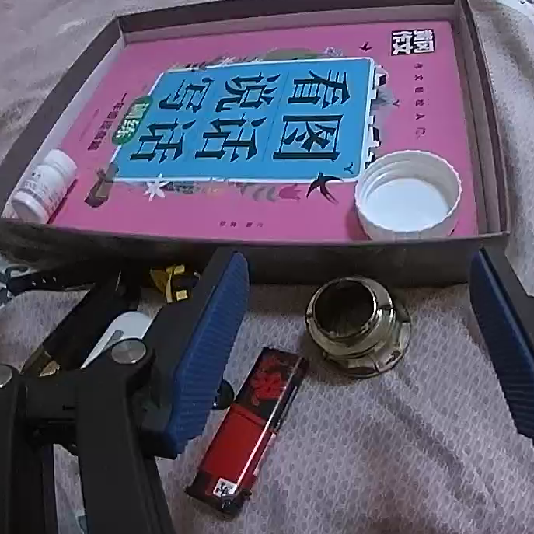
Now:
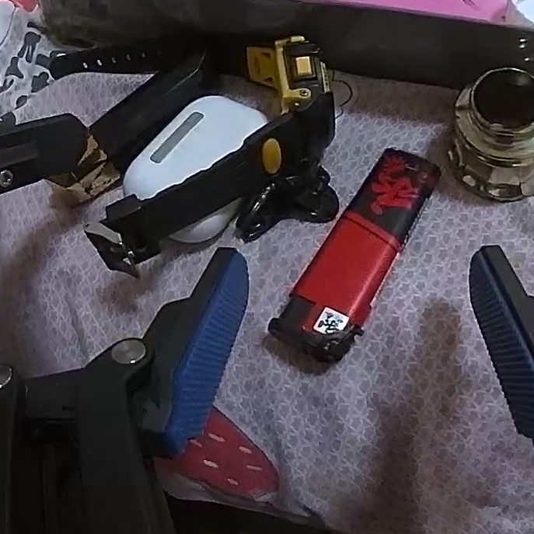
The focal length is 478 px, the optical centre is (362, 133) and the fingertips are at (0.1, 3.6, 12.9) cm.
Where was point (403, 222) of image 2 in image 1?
[275, 410]
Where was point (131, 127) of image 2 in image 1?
[70, 347]
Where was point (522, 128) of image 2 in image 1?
[355, 330]
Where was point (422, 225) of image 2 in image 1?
[296, 407]
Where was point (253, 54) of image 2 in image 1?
[156, 275]
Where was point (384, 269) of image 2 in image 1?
[261, 448]
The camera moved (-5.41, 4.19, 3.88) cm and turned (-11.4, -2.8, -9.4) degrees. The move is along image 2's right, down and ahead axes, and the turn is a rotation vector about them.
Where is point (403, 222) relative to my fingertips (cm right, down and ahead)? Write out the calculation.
Same point in image 1: (275, 410)
Lens distortion: too large to triangulate
Depth ≈ 14.9 cm
Right of the camera = (x - centre x) * depth / focal length = (403 - 362) * 14.9 / 478 = 1.3 cm
Down from the camera = (y - centre y) * depth / focal length = (222 - 133) * 14.9 / 478 = 2.8 cm
Offset = (right, down, depth) - fingertips = (1.3, 2.8, 14.9) - (0.1, 3.6, 12.9) = (1.2, -0.8, 2.0) cm
Between the fingers? no
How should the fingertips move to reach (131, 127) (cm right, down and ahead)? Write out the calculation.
Same point in image 1: (70, 347)
Lens distortion: too large to triangulate
Depth ≈ 17.0 cm
Right of the camera ≈ -8.9 cm
Down from the camera ≈ -0.3 cm
Offset = (right, down, depth) - fingertips = (-8.9, -0.3, 17.0) - (0.1, 3.6, 12.9) = (-9.0, -3.9, 4.1) cm
Between the fingers? no
